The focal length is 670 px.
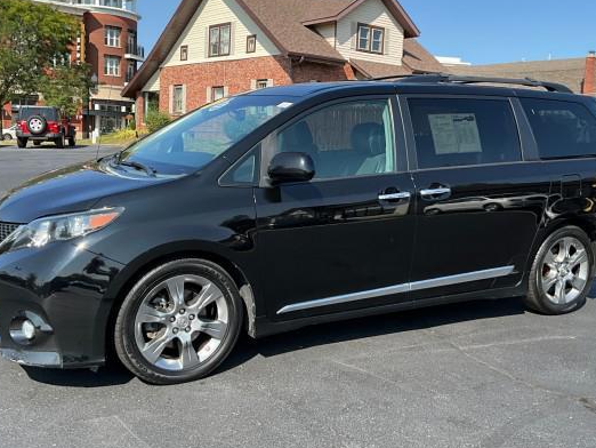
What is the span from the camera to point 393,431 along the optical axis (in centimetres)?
350

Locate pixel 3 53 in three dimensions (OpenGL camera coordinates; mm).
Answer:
(-18635, 10827, -42503)

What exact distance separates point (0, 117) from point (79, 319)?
46.8m

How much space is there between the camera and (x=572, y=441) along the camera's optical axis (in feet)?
11.3

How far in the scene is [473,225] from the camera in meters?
4.89

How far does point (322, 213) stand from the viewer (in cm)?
427

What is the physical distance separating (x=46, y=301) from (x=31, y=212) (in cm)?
54

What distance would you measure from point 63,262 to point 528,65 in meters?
56.0

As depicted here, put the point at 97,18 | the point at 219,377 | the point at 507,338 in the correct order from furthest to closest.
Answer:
the point at 97,18, the point at 507,338, the point at 219,377

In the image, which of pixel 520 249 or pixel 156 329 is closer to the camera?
pixel 156 329

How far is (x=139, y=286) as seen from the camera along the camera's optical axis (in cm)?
380

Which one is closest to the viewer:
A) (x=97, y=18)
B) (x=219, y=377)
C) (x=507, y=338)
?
(x=219, y=377)

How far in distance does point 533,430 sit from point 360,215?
5.43 ft

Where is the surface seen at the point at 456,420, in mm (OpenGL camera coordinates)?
(859, -1063, -3642)

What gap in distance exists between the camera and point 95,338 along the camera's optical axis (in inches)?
148

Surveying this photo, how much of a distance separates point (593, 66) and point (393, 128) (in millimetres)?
44346

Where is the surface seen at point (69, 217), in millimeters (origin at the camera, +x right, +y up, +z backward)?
(-1262, 35, -3713)

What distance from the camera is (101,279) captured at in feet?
12.1

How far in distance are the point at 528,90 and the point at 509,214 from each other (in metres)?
1.17

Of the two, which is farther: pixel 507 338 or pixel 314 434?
pixel 507 338

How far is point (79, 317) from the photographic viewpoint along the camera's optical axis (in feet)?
12.1

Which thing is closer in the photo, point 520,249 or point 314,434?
point 314,434

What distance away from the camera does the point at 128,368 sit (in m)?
3.92
